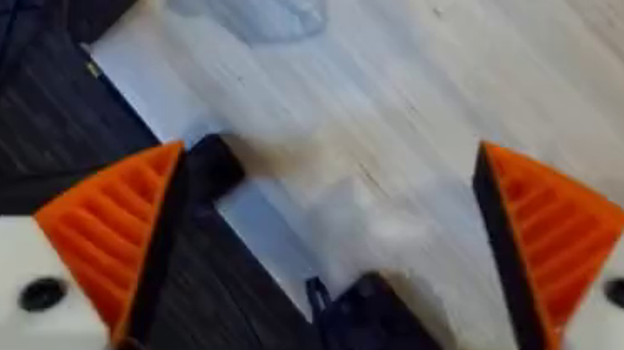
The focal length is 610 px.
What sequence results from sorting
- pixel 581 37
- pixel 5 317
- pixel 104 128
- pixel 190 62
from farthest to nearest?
1. pixel 104 128
2. pixel 190 62
3. pixel 581 37
4. pixel 5 317

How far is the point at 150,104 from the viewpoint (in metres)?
0.513

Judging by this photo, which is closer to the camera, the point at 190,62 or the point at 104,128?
the point at 190,62

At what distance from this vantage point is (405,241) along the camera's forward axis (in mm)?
485

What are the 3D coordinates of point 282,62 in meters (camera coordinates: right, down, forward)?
(-0.024, -0.091, 0.491)

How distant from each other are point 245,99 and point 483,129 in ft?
0.624

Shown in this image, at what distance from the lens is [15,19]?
1393mm

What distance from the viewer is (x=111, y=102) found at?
1.359 m

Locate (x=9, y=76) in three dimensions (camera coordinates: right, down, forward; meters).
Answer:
(-0.695, -0.228, 1.405)

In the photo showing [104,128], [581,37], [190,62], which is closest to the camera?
[581,37]

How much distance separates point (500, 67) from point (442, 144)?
74 millimetres

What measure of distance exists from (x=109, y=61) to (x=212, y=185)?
0.141 meters

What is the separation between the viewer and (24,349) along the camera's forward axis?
14.7 centimetres

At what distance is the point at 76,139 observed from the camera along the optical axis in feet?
4.552

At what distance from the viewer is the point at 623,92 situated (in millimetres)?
449

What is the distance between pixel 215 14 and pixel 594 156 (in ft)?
1.039

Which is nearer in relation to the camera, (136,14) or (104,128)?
(136,14)

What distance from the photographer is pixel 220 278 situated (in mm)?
1344

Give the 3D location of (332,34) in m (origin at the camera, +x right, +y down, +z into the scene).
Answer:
(0.017, -0.113, 0.483)

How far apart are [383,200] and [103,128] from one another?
1039 mm

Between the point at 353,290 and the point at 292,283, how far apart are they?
5.0cm

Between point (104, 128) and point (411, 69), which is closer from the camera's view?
point (411, 69)

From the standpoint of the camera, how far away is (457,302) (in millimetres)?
482
